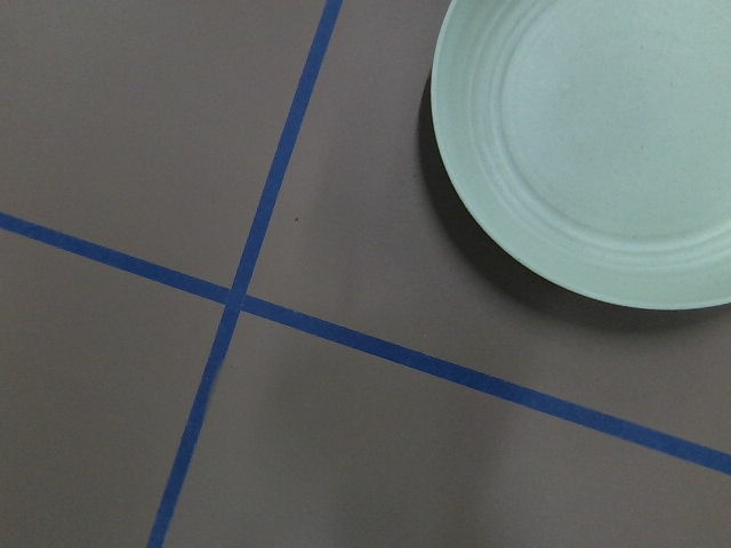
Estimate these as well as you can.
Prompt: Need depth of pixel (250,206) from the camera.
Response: 0.322 m

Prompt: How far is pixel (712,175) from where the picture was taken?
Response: 0.281 m

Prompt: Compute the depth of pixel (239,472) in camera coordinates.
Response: 0.313 m

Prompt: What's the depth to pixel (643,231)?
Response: 0.284 m

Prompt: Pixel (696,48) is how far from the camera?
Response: 0.286 m

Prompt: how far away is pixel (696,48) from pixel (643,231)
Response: 0.105 m

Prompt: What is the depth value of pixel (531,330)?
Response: 0.294 m

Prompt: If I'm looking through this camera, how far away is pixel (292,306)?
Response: 0.315 m

